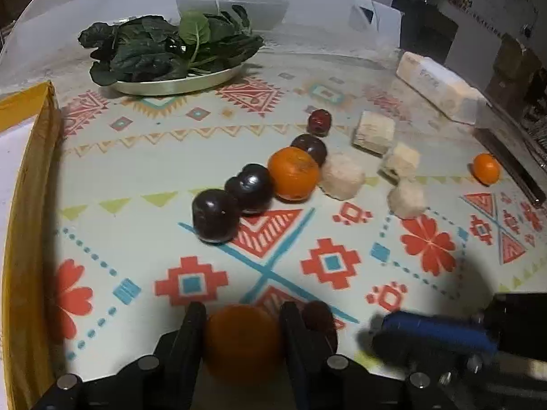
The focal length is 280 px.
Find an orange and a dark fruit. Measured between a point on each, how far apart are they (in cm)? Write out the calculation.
Orange: pixel (241, 337), depth ≈ 9.8 cm
Dark fruit: pixel (251, 187), depth ≈ 15.1 cm
Difference across the image ≈ 6.5 cm
Depth difference = 15.1 - 9.8 = 5.3 cm
Total distance = √(difference across the image² + depth difference²) = √(6.5² + 5.3²) = 8.4 cm
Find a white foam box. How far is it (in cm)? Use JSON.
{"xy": [460, 101], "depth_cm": 27.0}
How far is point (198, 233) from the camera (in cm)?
14.5
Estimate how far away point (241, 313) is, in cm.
10.6
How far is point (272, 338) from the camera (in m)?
0.10
